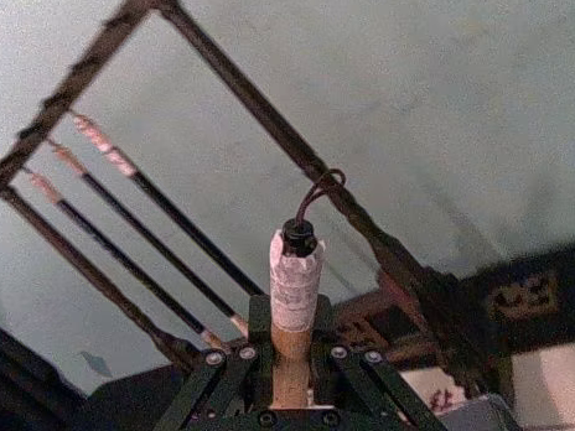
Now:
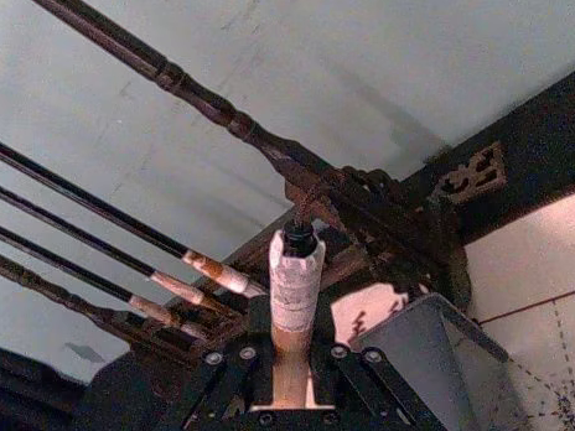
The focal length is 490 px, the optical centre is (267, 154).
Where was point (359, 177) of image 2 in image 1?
[437, 278]
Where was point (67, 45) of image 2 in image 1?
[197, 101]
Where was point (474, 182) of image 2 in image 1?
[527, 302]
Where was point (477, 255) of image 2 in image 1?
[523, 368]
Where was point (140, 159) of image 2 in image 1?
[222, 206]
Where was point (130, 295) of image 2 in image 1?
[203, 328]
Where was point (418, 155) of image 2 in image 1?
[474, 263]
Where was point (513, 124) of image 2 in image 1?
[569, 259]
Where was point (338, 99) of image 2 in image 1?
[417, 200]
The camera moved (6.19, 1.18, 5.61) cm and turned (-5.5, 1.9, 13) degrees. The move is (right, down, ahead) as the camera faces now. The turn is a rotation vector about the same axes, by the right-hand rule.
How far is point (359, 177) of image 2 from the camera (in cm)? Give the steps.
Same point in image 1: (437, 278)
Lens distortion: small
With the camera's turn undone = (437, 278) rotated by (5.5, -1.9, -13) degrees = (434, 190)
Disparity in x = 434 - 359 = 75 px
Pixels from centre = 434 - 267 = 167 px
Depth = (focal length × move right - pixels from centre × move ahead) / disparity = (490 × 6.19 - 167 × 5.61) / 75 = (3033.1 - 936.87) / 75 = 2096.23 / 75 = 27.9 cm
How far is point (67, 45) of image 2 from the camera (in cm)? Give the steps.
Same point in image 1: (197, 101)
Lens distortion: small
With the camera's turn undone = (197, 101) rotated by (5.5, -1.9, -13) degrees = (164, 72)
Disparity in x = 164 - 67 = 97 px
Pixels from centre = 164 - 267 = -103 px
Depth = (focal length × move right - pixels from centre × move ahead) / disparity = (490 × 6.19 - (-103) × 5.61) / 97 = (3033.1 - (-577.83)) / 97 = 3610.93 / 97 = 37.2 cm
